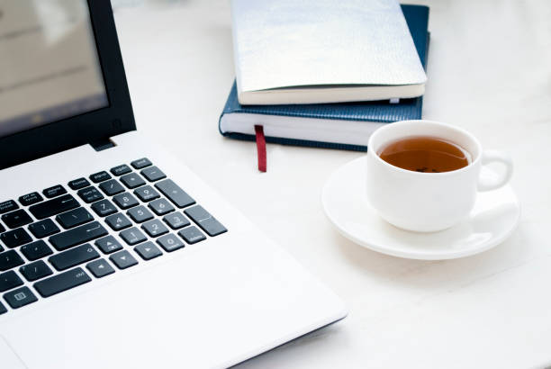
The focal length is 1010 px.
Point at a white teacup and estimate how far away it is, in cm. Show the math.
Pixel: (429, 187)
Endpoints: (367, 184), (511, 173)
Apparent span = √((511 − 367)² + (184 − 173)²) = 144 px
Actual span ≈ 9.7 cm
Distance from the camera = focal length × actual span ÷ apparent span = 1010 × 9.7 ÷ 144 = 68.0 cm
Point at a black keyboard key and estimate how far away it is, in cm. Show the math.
Pixel: (77, 236)
Endpoints: (51, 243), (103, 228)
Apparent span = √((103 − 51)² + (243 − 228)²) = 54 px
Actual span ≈ 3.6 cm
Distance from the camera = focal length × actual span ÷ apparent span = 1010 × 3.6 ÷ 54 = 67.3 cm
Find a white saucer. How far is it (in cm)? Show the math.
Pixel: (410, 243)
Endpoints: (323, 207), (512, 230)
Apparent span = √((512 − 323)² + (230 − 207)²) = 190 px
Actual span ≈ 13.3 cm
Distance from the camera = focal length × actual span ÷ apparent span = 1010 × 13.3 ÷ 190 = 70.7 cm
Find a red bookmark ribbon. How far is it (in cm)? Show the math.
Pixel: (260, 148)
Endpoints: (258, 125), (263, 171)
Apparent span = √((263 − 258)² + (171 − 125)²) = 46 px
Actual span ≈ 3.7 cm
Distance from the camera = focal length × actual span ÷ apparent span = 1010 × 3.7 ÷ 46 = 81.2 cm
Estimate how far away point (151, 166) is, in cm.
73.4
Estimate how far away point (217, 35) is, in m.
1.030
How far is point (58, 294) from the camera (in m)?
0.629
